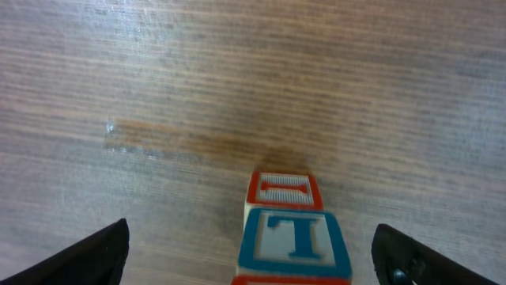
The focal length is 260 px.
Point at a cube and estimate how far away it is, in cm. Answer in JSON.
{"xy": [292, 245], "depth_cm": 7.6}
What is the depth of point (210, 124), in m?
0.119
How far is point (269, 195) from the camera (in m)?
0.103
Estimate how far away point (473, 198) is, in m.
0.116
